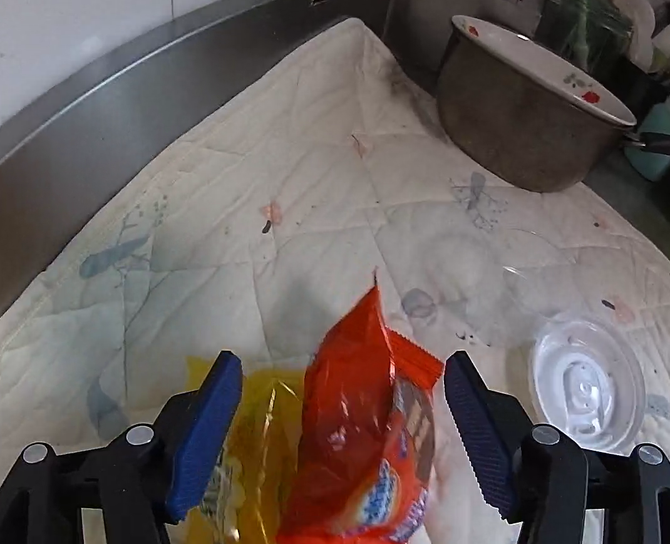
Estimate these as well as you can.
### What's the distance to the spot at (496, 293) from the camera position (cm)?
23.2 cm

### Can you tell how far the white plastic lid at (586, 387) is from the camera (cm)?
20.0 cm

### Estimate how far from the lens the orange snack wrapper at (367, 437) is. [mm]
117 mm

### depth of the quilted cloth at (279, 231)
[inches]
9.3 in

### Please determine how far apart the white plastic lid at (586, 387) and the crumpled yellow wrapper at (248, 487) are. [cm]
20.8 cm

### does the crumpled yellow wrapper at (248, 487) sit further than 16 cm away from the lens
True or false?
False

